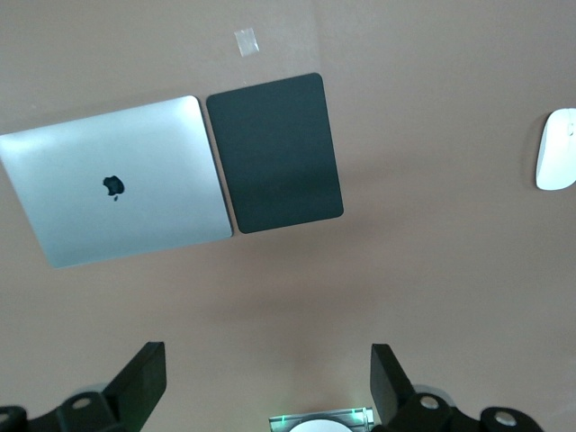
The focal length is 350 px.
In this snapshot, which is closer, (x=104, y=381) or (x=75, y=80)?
(x=75, y=80)

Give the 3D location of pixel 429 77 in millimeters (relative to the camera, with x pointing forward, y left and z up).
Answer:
(463, -185, 190)

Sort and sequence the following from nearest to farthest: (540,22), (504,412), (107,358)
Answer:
(504,412)
(540,22)
(107,358)

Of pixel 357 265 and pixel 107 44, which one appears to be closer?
pixel 107 44

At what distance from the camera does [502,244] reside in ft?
1.768

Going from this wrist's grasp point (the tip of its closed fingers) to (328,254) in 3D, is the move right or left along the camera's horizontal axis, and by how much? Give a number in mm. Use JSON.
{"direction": "right", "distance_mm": 69}

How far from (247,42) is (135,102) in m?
0.174

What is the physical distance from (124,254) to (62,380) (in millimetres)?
309

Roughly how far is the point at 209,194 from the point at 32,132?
262 millimetres

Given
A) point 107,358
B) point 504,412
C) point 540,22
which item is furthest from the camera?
point 107,358

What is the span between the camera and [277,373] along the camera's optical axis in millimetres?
630

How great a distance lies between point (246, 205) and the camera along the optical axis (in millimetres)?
525

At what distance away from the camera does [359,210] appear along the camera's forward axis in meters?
0.525

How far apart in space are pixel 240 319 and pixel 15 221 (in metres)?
0.387

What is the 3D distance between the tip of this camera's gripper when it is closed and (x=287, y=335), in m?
0.458

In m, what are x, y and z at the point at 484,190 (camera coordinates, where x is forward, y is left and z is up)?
(0.512, -0.286, 0.044)

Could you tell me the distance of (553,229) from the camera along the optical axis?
529 mm

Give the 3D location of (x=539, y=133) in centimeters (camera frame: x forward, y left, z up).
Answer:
(48.3, -34.8, 12.1)

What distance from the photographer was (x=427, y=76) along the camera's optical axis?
0.462 metres

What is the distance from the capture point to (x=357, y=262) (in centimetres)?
55.3

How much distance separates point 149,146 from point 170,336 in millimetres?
329

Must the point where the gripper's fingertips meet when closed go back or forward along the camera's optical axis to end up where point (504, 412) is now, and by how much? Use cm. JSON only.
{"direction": "back", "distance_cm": 6.9}

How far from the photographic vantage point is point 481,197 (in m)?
0.515

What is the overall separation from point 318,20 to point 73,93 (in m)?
0.346

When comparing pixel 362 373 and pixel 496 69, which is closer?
pixel 496 69

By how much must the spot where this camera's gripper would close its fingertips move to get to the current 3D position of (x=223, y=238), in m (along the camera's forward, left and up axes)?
(0.371, 0.093, 0.034)

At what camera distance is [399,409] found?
10.6 cm
